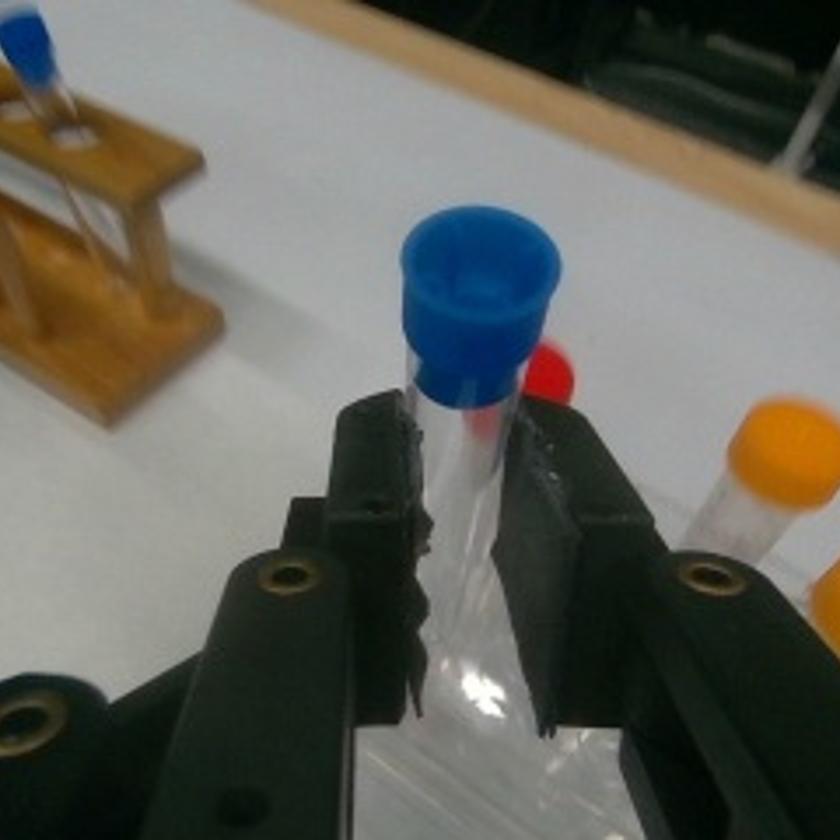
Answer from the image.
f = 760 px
(1) How long does the blue cap seen at 481,264 measure from end to end?
Solution: 1.8 centimetres.
(2) In the real world, how wide is the blue cap seen at 481,264?
Solution: 1.2 centimetres.
(3) I'm trying to figure out if the blue cap seen at 481,264 or the wooden rack seen at 78,309 is closer to the camera. Which?
1. the wooden rack
2. the blue cap
Solution: 2. the blue cap
(4) Measure how far the wooden rack seen at 78,309 and the blue cap seen at 481,264 are from each other.
1. 5.8 centimetres
2. 12.6 centimetres
3. 27.3 centimetres
4. 2.7 centimetres
Solution: 3. 27.3 centimetres
